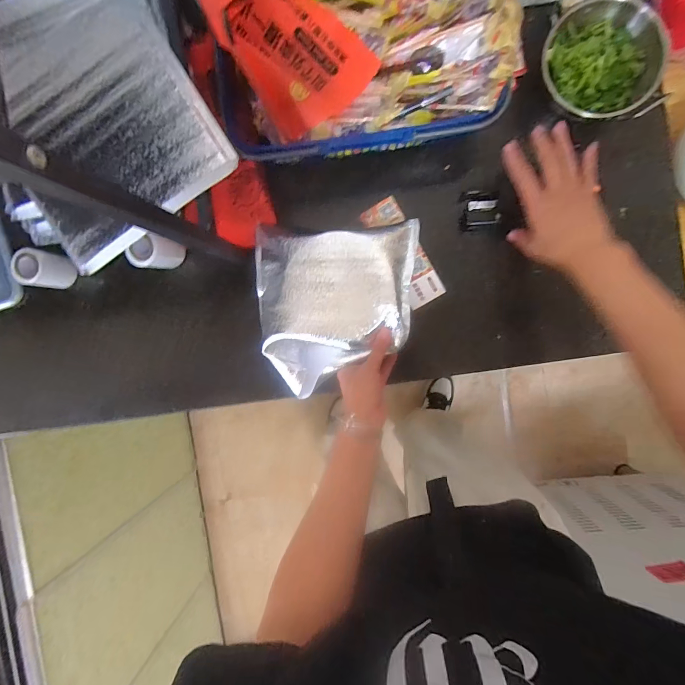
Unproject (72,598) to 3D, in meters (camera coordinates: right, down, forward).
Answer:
(-0.595, 0.563, 0.824)

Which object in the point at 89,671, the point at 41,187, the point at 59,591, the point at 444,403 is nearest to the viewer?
the point at 41,187

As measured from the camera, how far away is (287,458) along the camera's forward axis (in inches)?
53.64

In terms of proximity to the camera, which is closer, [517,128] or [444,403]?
[517,128]

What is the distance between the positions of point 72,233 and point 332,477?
16.79 inches

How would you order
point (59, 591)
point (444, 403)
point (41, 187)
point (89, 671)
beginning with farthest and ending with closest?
1. point (444, 403)
2. point (89, 671)
3. point (59, 591)
4. point (41, 187)

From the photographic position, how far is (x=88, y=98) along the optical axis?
0.43 metres

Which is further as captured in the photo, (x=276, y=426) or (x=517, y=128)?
(x=276, y=426)

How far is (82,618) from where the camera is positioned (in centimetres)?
85.7

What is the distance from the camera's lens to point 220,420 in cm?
137.2

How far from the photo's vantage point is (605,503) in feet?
3.13

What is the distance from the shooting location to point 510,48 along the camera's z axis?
408 millimetres

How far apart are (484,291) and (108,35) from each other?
558 millimetres

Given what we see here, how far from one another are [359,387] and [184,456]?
1.03 metres

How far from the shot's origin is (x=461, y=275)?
534 millimetres

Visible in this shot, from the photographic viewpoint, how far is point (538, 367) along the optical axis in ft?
4.16

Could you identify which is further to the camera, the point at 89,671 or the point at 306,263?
the point at 89,671

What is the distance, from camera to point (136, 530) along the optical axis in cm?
102.8

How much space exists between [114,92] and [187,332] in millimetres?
313

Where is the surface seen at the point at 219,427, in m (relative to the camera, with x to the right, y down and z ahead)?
(-0.453, 0.312, 1.376)

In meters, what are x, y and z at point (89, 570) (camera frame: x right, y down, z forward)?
(-0.588, 0.532, 0.870)

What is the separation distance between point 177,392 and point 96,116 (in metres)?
0.38

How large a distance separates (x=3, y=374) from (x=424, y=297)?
28.40 inches
